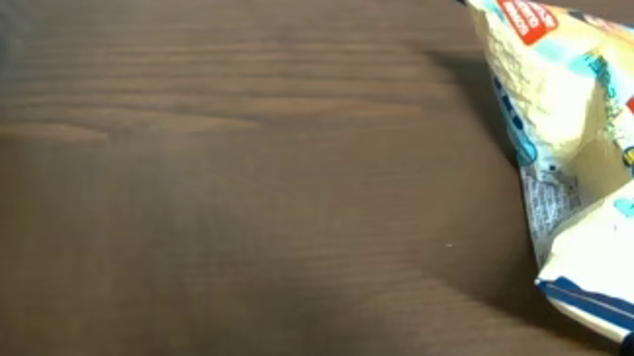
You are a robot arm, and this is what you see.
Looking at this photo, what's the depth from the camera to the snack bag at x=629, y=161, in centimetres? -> 22.1 cm
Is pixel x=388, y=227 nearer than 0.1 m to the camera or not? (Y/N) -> N
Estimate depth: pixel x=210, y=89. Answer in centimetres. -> 33.3 cm
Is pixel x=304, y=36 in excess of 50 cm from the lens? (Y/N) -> N
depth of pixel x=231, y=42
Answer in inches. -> 14.2 in
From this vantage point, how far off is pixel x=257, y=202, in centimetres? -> 28.5 cm
